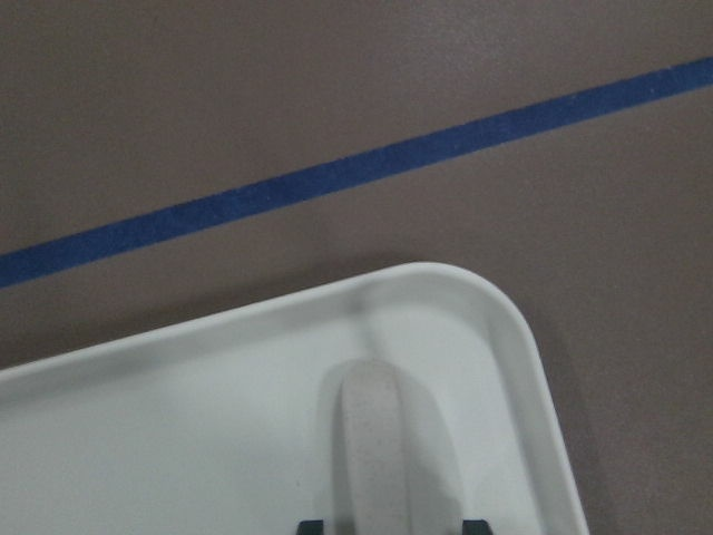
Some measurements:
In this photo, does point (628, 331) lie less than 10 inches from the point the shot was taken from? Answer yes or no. yes
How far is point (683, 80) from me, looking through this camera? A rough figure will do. approx. 7 inches
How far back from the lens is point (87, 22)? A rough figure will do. approx. 7 inches
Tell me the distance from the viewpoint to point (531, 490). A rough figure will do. approx. 6 inches
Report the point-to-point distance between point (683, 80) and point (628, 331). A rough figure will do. approx. 3 inches
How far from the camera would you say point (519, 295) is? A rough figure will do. approx. 7 inches
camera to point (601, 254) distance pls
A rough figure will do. approx. 7 inches
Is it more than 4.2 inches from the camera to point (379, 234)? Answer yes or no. yes
